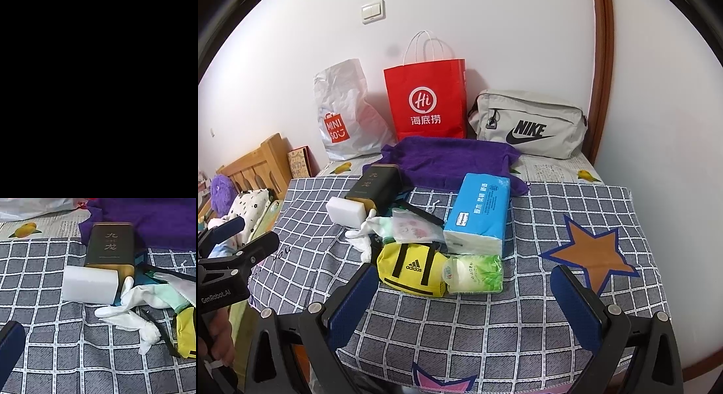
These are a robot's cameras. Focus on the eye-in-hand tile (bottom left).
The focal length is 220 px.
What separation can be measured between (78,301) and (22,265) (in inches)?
6.29

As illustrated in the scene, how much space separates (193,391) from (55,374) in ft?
0.594

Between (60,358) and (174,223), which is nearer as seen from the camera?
(60,358)

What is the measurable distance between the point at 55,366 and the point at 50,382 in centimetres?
2.4

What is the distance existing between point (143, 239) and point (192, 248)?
0.107 meters

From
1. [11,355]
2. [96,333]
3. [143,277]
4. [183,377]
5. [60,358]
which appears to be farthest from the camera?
[143,277]

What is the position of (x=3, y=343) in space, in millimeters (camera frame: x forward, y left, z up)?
(92, 42, -22)

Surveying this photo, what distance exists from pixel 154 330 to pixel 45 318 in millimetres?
166

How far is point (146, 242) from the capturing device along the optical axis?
42.9 cm

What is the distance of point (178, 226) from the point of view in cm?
47.9

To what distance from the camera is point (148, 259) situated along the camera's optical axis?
41.6 cm

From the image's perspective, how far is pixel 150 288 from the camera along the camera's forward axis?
0.309 m

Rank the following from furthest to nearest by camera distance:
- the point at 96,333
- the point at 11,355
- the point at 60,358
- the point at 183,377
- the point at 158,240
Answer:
the point at 158,240 → the point at 96,333 → the point at 60,358 → the point at 183,377 → the point at 11,355

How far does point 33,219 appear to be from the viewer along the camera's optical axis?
0.560m

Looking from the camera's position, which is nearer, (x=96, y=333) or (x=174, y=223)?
(x=96, y=333)

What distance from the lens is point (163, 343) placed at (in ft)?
0.965

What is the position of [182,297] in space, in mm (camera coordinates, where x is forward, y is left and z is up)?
(294, -117, -5)

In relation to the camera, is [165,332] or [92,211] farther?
[92,211]

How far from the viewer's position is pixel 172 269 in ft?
1.298

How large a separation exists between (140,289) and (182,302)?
0.063 meters

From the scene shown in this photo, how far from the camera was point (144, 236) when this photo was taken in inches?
16.58

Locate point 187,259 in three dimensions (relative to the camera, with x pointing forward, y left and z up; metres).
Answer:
(0.410, -0.177, 0.070)

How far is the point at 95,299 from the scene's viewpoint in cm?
34.4
